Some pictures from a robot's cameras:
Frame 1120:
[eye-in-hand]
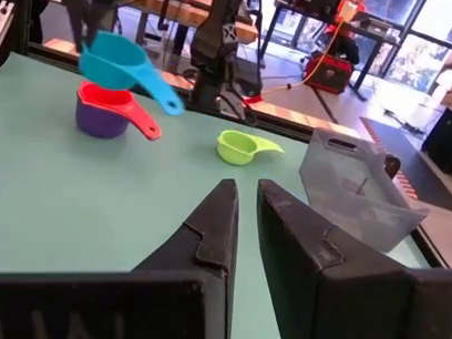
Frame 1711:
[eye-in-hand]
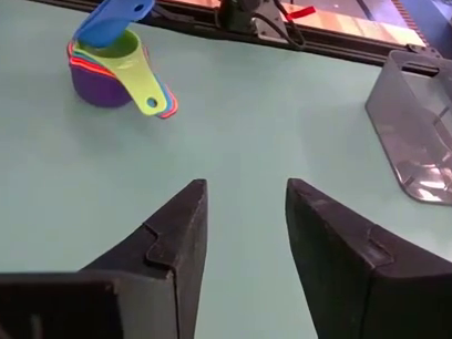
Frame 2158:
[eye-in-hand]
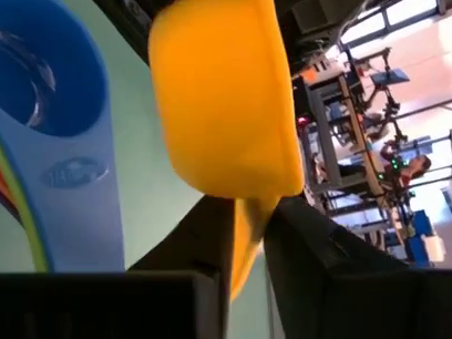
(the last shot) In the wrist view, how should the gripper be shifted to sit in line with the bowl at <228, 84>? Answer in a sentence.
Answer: To aim the arm at the bowl at <228, 84>, jog it 0.009 m left and 0.041 m up.
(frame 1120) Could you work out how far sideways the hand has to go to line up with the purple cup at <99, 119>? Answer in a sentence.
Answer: Laterally, the purple cup at <99, 119> lies away from the gripper tips by 0.181 m left.
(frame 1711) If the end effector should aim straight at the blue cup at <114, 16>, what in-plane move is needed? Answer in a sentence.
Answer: The alignment correction needed for the blue cup at <114, 16> in the tool frame is 0.105 m left and 0.044 m up.
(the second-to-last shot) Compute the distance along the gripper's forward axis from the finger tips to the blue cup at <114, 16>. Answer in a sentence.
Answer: Ignoring sideways offset, the blue cup at <114, 16> is ahead of the fingertips along the approach axis by 0.239 m.
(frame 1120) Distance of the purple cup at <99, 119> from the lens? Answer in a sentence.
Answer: The estimated depth of the purple cup at <99, 119> from the camera is 0.503 m.
